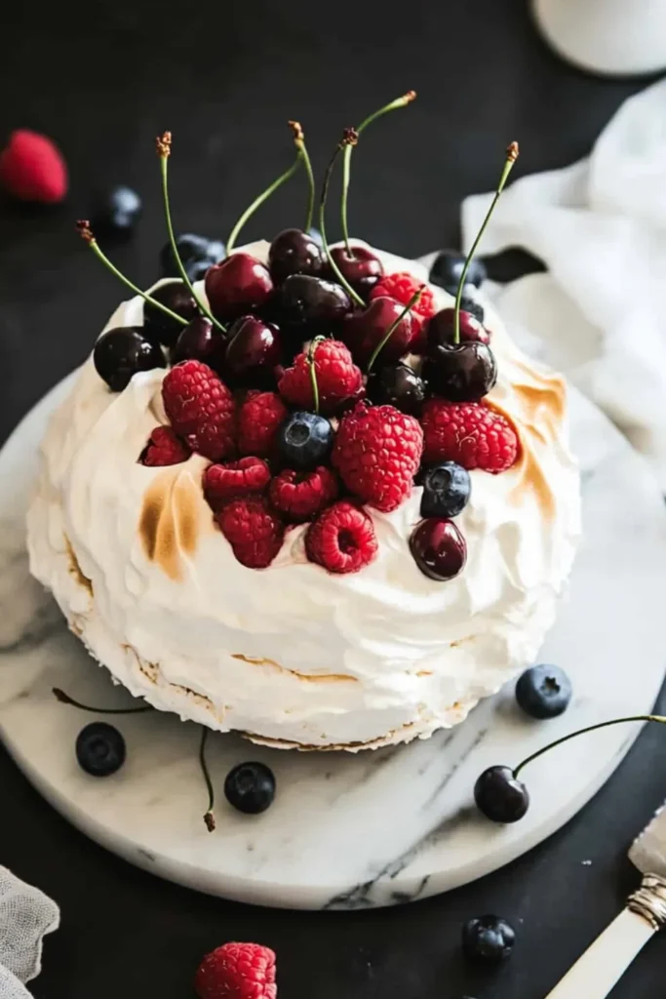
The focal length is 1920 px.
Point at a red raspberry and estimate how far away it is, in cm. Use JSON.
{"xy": [378, 454], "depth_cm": 52.5}
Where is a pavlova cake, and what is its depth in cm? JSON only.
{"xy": [307, 495], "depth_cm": 52.8}
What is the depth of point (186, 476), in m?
0.542
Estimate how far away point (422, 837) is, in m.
0.559
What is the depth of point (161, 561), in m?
0.538
